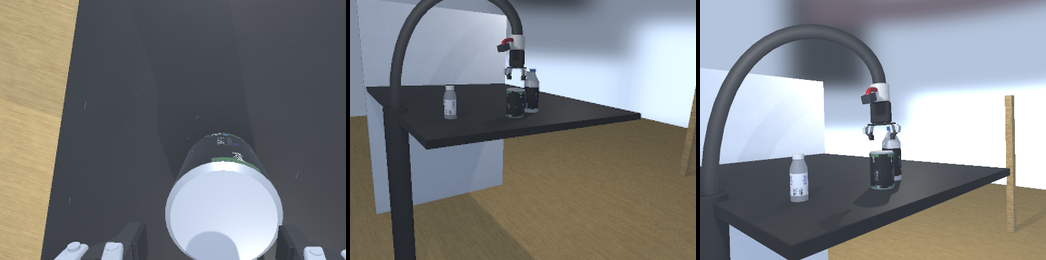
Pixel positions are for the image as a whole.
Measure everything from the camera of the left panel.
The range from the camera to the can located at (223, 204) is 5.7 in.
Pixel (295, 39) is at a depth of 8.9 in.
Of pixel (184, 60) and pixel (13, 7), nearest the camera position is pixel (184, 60).
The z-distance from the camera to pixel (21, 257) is 56.5 in.
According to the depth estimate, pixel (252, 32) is 9.1 in from the camera.
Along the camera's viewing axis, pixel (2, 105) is 51.1 in out.
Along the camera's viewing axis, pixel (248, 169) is 5.6 in out.
